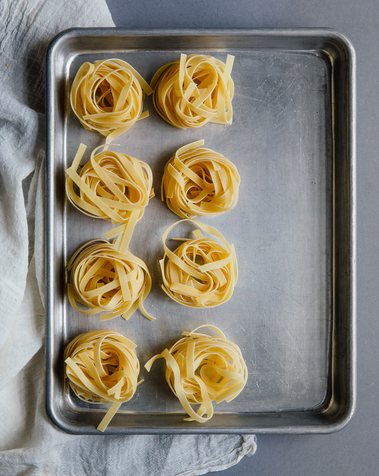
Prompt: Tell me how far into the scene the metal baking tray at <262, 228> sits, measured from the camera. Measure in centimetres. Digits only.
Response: 38.9

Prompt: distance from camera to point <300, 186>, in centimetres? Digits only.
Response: 38.9

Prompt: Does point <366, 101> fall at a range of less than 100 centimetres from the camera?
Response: Yes.

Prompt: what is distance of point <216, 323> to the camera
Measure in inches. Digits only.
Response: 15.2

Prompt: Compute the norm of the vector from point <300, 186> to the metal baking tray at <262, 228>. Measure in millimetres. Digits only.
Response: 46

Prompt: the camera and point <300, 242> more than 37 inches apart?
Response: No.

